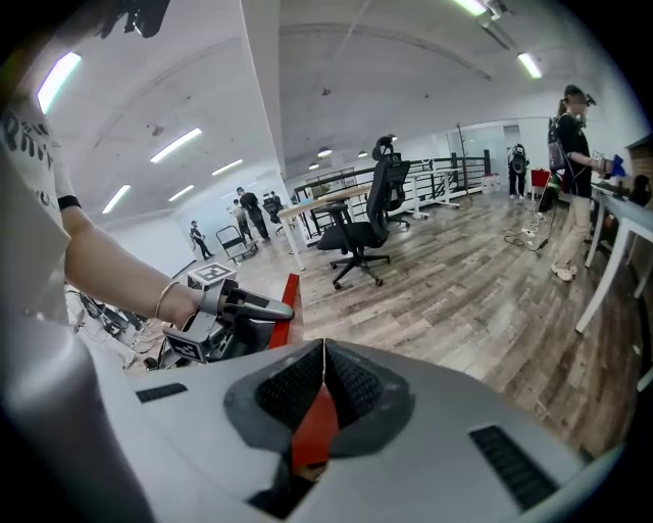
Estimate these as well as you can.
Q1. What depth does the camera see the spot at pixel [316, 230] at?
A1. 2.77m.

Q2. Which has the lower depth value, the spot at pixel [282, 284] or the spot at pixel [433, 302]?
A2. The spot at pixel [433, 302].

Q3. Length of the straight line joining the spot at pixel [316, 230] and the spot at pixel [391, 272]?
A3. 1.72m.

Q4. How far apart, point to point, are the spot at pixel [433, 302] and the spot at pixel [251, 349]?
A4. 1.15m.

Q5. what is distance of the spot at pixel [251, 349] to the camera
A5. 0.20m.

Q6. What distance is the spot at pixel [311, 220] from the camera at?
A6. 2.72m.

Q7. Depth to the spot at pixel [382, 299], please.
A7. 1.14m.

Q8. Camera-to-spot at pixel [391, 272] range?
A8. 1.40m.

